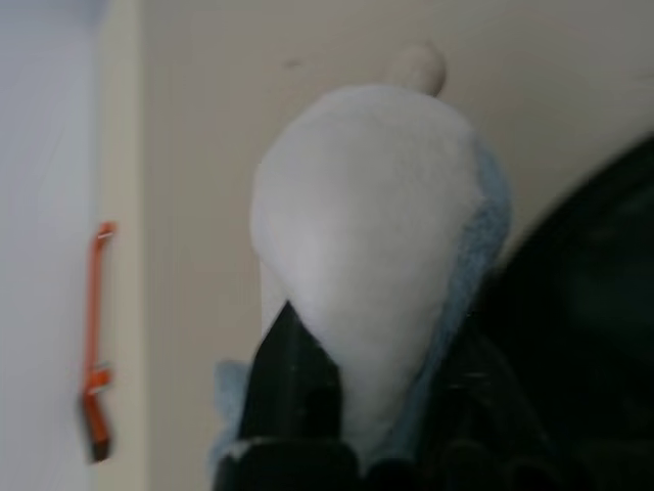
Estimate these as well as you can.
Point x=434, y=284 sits 6.2 centimeters from the camera.
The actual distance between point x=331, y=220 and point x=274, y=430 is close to 3.2 centimeters.
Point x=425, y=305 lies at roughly 6.2 centimeters from the camera.
